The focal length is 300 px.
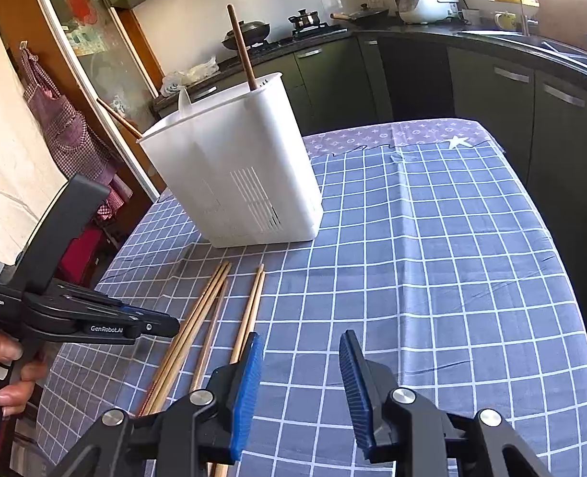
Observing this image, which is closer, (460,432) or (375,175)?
(460,432)

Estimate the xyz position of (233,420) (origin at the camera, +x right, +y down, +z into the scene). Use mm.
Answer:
(-16, 48, 67)

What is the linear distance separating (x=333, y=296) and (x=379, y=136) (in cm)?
29.2

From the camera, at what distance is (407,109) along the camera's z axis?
1.331m

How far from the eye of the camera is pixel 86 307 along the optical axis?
0.151 m

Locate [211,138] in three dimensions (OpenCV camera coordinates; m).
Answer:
(-0.067, -0.083, 0.228)

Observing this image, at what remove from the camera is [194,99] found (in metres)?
1.577

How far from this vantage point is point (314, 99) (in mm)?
1704

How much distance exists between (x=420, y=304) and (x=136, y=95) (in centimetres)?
179.7

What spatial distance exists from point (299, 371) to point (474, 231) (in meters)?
0.196

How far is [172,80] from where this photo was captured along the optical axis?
1.653 meters

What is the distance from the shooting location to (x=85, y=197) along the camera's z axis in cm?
15.3

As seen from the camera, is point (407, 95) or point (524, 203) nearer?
point (524, 203)

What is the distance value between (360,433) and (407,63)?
1.413 metres

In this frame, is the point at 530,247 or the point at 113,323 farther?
the point at 530,247

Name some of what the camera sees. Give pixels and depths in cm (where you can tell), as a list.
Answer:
- dark chopstick (241, 48)
- big white slotted utensil holder (242, 166): 24.3 cm
- bench (468, 290): 19.8 cm

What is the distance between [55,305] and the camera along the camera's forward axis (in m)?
0.131

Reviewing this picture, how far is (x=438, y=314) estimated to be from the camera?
0.636 ft
